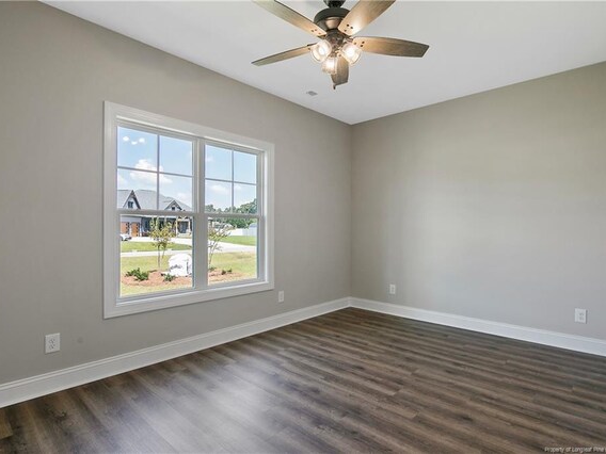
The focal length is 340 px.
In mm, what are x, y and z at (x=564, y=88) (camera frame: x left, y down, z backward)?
(-2683, -1415, -3346)

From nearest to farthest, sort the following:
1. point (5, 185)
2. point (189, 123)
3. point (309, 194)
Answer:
point (5, 185)
point (189, 123)
point (309, 194)

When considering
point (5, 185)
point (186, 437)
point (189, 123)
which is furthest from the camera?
point (189, 123)

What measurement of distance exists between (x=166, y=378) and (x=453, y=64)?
383cm

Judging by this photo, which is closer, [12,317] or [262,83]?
[12,317]

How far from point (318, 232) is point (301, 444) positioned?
3.10 metres

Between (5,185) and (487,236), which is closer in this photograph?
(5,185)

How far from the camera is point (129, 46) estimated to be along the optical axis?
299cm

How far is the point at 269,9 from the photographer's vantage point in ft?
6.70

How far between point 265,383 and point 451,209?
3.02 m

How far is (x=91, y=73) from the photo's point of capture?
2.79 m

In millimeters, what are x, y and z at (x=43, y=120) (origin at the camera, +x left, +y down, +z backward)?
(1906, -781, -2579)

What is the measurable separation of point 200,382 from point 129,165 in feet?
6.44

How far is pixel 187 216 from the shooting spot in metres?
3.50

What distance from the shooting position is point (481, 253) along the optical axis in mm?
3927

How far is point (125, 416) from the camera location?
2.24 meters

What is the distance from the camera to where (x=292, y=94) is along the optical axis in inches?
163

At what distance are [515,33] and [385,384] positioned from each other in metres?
3.02

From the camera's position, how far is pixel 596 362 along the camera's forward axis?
296 cm

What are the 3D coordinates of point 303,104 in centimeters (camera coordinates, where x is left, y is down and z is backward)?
(-1, -162, -450)

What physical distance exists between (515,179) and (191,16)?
357 centimetres

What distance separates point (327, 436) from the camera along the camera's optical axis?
199 cm

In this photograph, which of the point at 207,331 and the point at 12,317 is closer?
the point at 12,317
